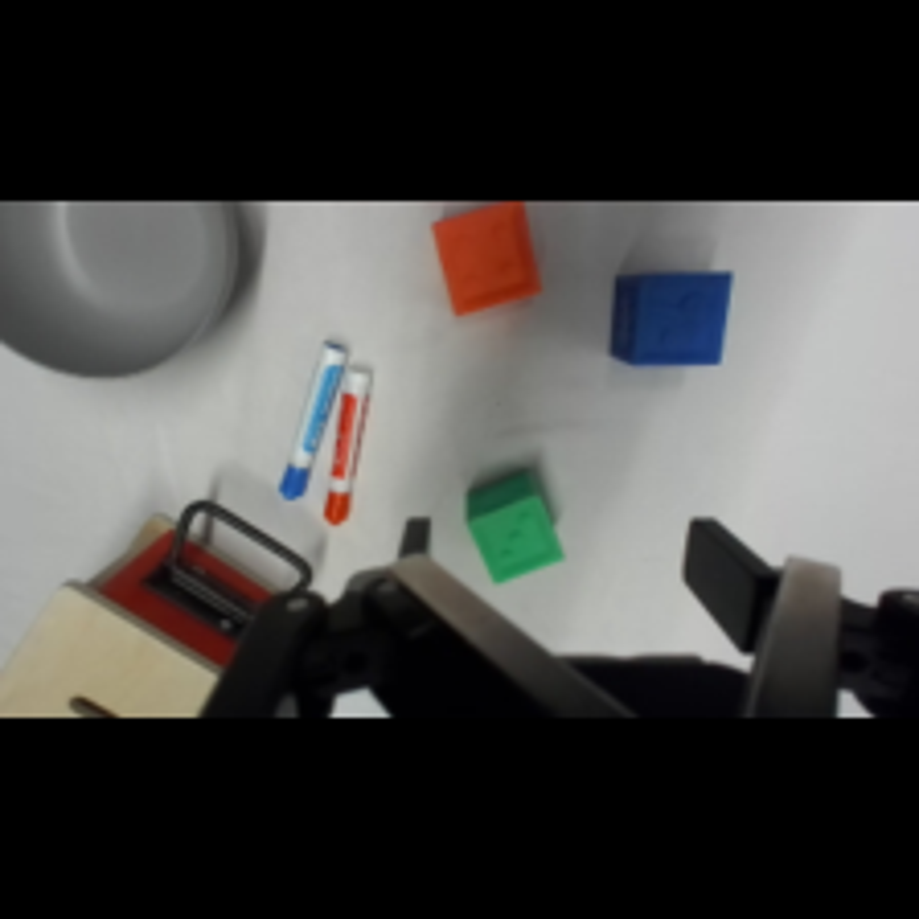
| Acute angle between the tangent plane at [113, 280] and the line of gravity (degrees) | 87° |
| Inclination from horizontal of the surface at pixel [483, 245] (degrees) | 3° |
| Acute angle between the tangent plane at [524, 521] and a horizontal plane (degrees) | 2° |
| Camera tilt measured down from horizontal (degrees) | 74° |
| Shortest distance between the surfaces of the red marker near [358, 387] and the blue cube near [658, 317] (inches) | 6.5 inches |
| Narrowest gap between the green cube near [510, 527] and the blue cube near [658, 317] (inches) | 3.9 inches |
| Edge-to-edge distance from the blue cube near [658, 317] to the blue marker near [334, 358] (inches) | 7.2 inches |
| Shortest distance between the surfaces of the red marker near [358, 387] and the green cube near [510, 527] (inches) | 3.4 inches |
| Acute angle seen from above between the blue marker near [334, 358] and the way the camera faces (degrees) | 21° |
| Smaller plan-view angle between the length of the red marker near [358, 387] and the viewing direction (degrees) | 11° |
